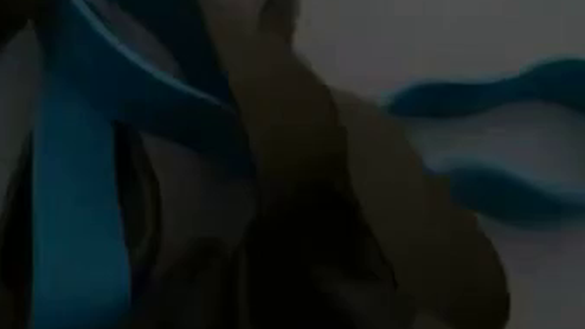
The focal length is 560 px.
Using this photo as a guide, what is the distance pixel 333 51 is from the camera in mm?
156

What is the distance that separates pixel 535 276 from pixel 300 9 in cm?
9.0

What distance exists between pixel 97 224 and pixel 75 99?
2.6cm

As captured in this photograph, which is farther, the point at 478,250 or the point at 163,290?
the point at 478,250

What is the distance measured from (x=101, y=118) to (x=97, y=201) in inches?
0.71

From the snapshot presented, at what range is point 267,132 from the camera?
0.321 ft

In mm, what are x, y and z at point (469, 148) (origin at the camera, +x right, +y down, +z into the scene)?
(43, -4, 148)

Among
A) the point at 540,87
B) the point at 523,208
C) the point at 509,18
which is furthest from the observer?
the point at 509,18

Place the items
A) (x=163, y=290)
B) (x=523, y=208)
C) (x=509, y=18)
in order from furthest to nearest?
(x=509, y=18)
(x=523, y=208)
(x=163, y=290)

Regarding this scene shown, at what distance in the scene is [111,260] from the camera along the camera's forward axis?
84 mm

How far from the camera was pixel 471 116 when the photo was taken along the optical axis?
0.506 feet

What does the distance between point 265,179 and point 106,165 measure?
2.8cm

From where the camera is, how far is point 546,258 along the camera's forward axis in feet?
0.441

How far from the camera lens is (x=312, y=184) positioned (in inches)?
3.85

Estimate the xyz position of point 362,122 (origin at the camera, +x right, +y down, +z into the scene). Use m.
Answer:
(0.013, -0.008, 0.110)

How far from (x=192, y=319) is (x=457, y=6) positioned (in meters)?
0.143

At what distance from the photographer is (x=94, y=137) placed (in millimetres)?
97

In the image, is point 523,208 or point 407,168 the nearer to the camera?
point 407,168

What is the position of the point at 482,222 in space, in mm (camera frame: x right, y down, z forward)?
(42, 13, 137)

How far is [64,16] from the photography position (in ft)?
0.301

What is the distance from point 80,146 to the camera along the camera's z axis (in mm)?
94

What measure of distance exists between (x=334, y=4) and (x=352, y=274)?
100mm

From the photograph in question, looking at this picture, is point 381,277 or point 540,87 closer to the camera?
point 381,277
